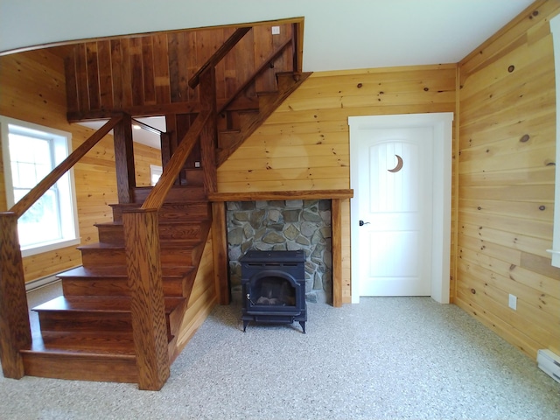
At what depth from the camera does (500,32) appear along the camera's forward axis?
180 cm

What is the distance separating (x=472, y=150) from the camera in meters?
2.12

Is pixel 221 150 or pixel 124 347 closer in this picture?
pixel 124 347

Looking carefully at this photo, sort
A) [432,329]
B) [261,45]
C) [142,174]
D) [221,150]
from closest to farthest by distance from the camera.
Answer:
1. [432,329]
2. [221,150]
3. [261,45]
4. [142,174]

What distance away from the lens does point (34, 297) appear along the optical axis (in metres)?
2.72

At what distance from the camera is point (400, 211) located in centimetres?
257

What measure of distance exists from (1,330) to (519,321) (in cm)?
377

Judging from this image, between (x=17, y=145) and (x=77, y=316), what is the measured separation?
9.05 ft

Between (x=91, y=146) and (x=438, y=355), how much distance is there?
3.58m

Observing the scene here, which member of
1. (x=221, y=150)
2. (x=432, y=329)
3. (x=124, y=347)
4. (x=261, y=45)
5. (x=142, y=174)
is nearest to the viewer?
(x=124, y=347)

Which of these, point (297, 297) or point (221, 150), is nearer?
point (297, 297)

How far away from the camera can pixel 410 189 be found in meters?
2.53

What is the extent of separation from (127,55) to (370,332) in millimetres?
4588

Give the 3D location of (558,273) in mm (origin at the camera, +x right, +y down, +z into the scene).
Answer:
(1817, 414, 1475)

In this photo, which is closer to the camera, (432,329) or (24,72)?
(432,329)

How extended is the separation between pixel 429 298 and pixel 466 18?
102 inches

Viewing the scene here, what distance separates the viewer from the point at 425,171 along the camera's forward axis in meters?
2.49

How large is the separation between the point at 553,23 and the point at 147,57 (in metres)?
4.12

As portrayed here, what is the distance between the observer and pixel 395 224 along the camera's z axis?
8.49 feet

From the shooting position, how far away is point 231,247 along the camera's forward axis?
104 inches

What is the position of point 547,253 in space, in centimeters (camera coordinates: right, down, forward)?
(181, 29, 153)

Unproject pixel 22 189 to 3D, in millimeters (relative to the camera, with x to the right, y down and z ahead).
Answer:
(-3371, -269, 2959)

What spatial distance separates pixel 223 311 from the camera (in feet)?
8.08
